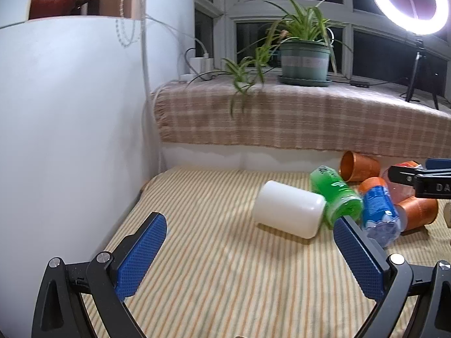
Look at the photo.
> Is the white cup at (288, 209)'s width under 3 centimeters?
nope
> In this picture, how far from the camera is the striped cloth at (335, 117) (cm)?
39.9 centimeters
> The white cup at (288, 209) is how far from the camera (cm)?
27.8 centimeters
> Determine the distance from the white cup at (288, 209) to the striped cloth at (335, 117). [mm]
240 millimeters
